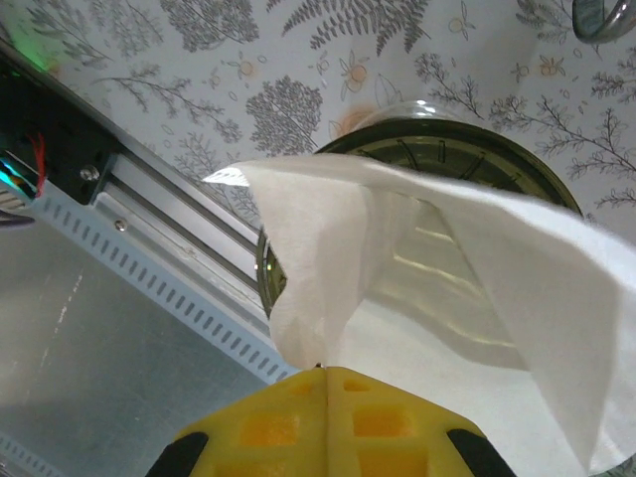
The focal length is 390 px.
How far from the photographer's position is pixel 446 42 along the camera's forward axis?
0.248 m

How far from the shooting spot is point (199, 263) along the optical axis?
350 mm

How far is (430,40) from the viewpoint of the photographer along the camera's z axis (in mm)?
249

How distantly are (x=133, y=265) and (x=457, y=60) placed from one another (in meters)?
0.323

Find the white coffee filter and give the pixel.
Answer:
[427,258]

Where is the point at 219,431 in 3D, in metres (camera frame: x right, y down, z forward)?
(-0.017, 0.032, 0.063)

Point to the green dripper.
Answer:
(437, 149)

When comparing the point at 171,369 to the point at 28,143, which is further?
the point at 171,369

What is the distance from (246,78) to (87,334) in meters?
0.321

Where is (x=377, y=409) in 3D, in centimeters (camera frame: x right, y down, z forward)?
(1.0, 3.1, 7.1)

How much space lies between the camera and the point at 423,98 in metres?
0.263

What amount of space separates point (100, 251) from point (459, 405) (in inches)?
13.66

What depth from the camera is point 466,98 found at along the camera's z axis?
0.257 m

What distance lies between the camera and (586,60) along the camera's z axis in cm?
23.6

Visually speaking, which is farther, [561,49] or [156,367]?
[156,367]

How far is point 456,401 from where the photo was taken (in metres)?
0.150

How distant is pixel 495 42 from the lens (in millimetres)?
243

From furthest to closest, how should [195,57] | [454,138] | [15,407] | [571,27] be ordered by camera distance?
1. [15,407]
2. [195,57]
3. [571,27]
4. [454,138]
